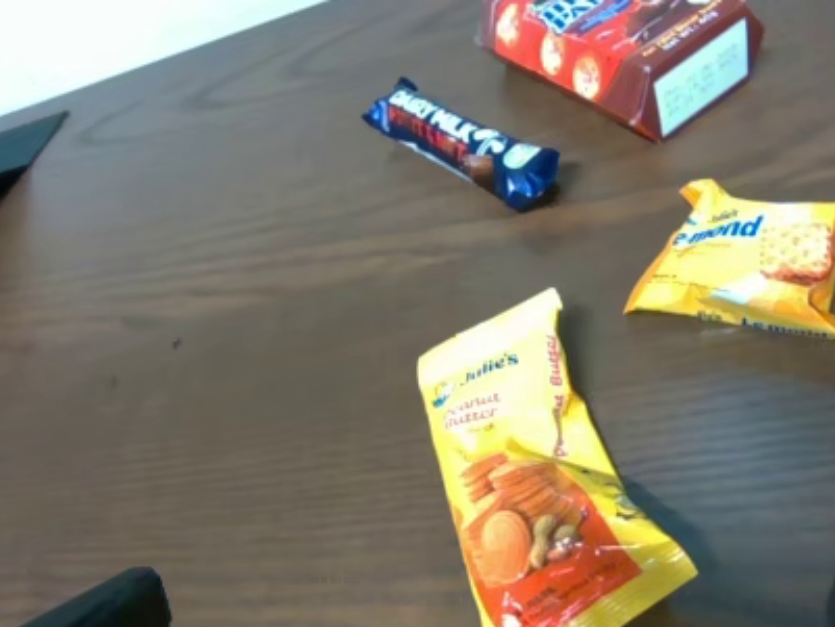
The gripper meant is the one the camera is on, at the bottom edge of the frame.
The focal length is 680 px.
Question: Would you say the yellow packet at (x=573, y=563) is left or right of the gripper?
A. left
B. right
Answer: B

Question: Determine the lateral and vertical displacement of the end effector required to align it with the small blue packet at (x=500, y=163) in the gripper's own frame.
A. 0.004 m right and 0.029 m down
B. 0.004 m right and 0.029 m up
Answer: B

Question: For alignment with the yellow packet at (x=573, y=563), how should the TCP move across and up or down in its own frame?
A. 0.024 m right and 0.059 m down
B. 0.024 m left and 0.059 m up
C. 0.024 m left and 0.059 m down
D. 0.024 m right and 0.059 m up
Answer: A

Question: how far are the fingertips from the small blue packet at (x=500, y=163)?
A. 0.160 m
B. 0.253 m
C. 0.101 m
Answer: B

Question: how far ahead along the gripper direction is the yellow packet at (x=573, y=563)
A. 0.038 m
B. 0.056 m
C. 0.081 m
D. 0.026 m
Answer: C

